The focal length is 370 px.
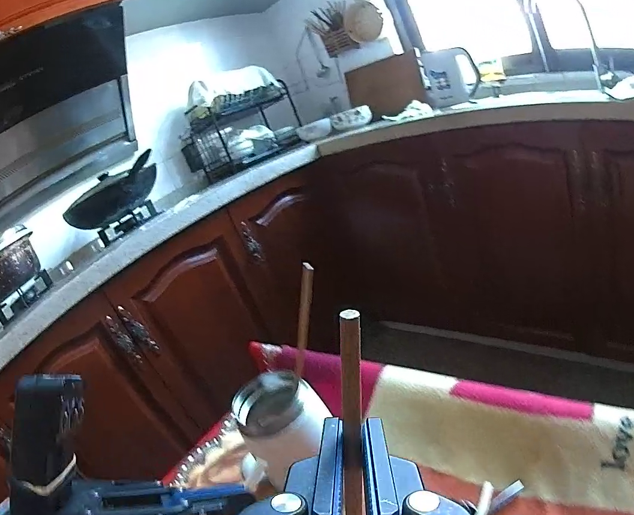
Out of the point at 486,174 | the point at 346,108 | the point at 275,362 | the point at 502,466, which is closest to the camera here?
the point at 502,466

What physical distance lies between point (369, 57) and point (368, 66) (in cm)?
4.9

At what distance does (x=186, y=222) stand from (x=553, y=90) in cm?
127.8

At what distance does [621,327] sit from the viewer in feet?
2.450

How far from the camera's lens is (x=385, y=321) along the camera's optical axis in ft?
4.694

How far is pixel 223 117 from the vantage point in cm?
138.4

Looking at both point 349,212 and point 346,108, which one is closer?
point 349,212

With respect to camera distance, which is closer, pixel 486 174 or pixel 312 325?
pixel 486 174

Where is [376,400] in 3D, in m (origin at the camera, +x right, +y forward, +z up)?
(0.071, 0.414, -0.170)

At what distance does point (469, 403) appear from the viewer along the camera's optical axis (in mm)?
340

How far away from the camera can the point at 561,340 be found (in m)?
0.913

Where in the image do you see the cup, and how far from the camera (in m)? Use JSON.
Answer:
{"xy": [280, 420], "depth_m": 0.323}

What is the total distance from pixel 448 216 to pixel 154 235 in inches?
31.03

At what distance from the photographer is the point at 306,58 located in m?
1.700

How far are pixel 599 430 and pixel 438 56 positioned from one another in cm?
128.1

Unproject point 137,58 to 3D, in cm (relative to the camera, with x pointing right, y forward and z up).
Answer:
(-76.6, 129.7, 89.8)

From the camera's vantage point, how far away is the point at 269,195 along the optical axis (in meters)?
1.101

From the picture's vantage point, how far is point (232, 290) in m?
1.013
